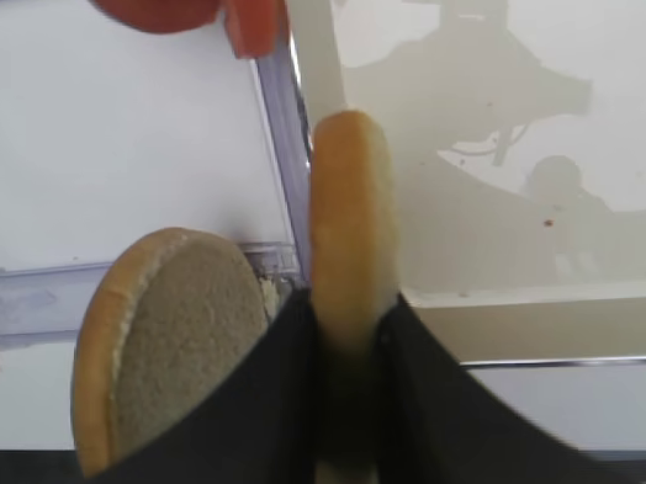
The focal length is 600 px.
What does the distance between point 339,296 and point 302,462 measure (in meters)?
0.026

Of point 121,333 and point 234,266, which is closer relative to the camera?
point 121,333

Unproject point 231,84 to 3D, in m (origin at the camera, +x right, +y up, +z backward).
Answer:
(-0.033, 0.057, -0.216)

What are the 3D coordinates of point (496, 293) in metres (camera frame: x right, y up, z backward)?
(0.065, -0.019, -0.228)

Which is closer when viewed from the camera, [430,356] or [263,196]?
[430,356]

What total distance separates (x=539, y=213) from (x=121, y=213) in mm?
163

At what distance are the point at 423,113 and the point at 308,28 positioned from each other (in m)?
0.049

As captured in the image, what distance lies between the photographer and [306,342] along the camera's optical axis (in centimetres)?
9.5

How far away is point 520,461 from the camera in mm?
62

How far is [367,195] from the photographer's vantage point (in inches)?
3.78

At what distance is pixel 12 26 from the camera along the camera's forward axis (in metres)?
0.224

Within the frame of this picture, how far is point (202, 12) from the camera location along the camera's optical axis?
0.567ft

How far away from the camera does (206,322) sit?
207mm

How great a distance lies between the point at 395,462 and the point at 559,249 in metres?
0.151

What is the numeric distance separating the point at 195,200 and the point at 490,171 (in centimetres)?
11.3

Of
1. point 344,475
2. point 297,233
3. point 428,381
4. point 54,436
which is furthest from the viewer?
point 54,436

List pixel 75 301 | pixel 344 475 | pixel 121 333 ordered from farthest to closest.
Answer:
pixel 75 301 > pixel 121 333 > pixel 344 475

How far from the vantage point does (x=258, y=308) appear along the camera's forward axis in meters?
0.238

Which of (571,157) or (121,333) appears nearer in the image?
(121,333)

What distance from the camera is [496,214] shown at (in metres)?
0.215

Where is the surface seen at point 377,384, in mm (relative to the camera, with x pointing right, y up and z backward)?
(9, -24, -102)

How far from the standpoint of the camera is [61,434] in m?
0.309

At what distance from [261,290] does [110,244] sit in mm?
68
